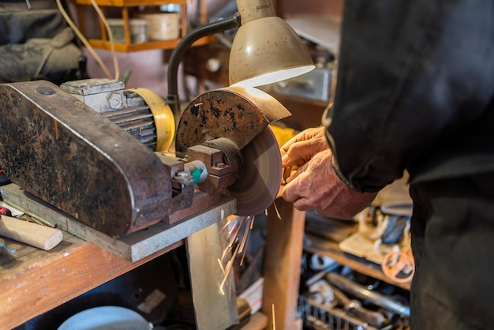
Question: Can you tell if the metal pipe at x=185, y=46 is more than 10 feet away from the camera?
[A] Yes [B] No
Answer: B

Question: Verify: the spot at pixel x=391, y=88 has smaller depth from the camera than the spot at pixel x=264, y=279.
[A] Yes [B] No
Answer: A

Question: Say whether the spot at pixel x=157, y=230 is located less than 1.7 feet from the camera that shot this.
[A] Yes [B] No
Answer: B

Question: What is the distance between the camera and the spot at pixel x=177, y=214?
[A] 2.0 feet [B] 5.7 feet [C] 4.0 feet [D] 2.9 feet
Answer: C

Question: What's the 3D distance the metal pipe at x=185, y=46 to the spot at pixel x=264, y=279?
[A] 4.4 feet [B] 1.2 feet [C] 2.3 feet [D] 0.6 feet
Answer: C

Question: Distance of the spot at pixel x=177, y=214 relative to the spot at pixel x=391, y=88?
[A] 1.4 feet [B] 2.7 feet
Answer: A

